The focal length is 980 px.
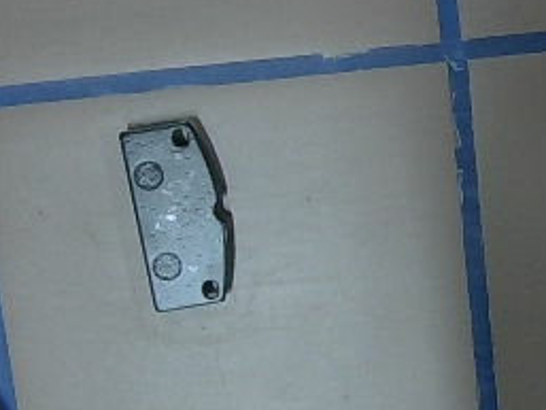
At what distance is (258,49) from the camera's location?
0.473m

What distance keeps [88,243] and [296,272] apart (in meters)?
0.102

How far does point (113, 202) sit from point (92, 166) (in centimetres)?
2.0

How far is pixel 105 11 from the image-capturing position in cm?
47.9

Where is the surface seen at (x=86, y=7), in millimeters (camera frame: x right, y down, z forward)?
(-87, -93, 480)

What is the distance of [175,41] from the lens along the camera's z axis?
47.7cm

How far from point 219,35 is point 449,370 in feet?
0.654

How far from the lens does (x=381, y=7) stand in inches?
18.20

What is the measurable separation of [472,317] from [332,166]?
0.102m

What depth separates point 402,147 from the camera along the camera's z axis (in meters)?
0.472

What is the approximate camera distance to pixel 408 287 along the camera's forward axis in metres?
0.483

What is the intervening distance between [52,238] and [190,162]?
0.264ft

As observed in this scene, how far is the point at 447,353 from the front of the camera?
0.486m

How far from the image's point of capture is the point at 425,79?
1.526ft

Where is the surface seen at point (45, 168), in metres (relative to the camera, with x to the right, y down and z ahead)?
(-0.108, -0.018, 0.496)

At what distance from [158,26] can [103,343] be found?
159 millimetres

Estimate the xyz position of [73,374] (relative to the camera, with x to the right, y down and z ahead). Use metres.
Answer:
(-0.098, 0.085, 0.511)

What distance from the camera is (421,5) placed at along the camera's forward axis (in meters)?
0.460
